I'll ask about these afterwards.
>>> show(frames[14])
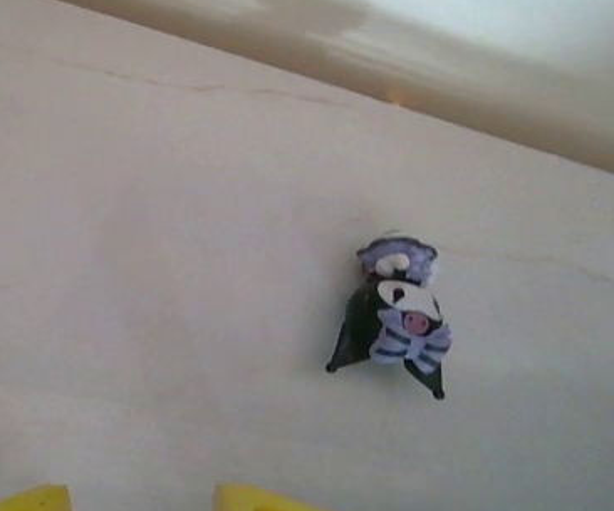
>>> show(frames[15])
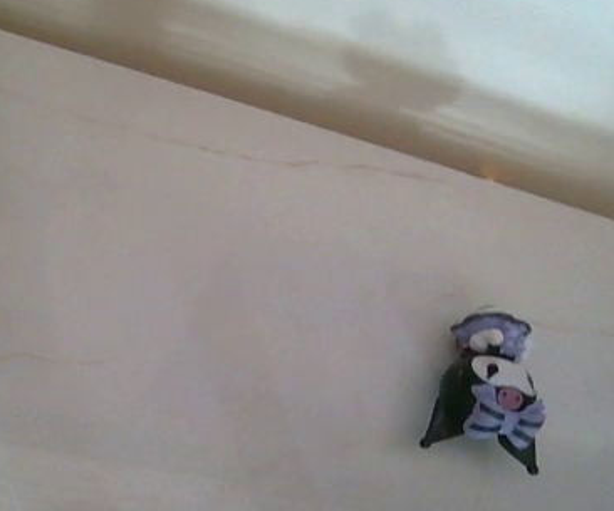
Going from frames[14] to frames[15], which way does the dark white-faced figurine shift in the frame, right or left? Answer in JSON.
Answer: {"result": "right"}
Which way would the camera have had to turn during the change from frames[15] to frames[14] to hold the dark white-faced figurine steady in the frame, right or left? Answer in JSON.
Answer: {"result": "left"}
